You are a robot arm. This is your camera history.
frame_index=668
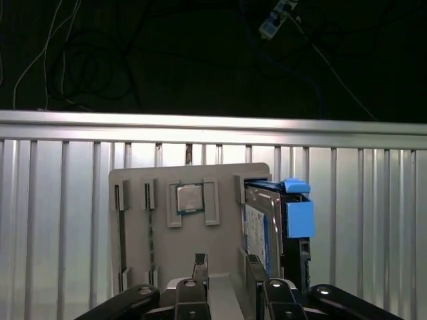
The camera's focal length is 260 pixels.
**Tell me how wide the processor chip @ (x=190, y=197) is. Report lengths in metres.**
0.032 m

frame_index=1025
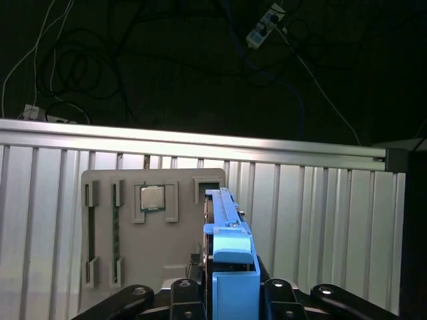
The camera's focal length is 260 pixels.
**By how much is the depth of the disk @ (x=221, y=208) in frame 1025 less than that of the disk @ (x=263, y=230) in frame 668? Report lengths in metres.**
0.065 m

